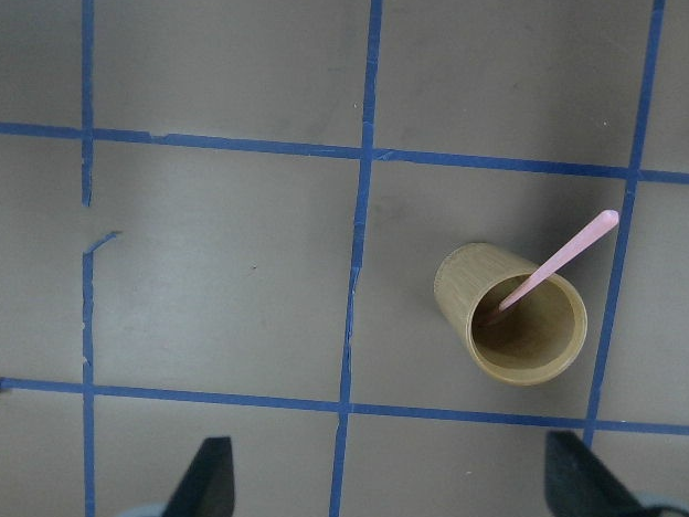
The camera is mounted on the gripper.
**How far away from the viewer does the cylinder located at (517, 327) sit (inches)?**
It's about 17.1 in away.

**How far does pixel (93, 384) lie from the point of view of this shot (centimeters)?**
Maybe 49.1 cm.

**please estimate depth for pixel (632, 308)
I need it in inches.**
18.6 in or so.

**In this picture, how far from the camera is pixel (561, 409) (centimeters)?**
49.0 cm from the camera.

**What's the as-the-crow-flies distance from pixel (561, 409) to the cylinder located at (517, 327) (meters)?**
~0.119 m

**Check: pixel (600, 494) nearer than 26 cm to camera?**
Yes.

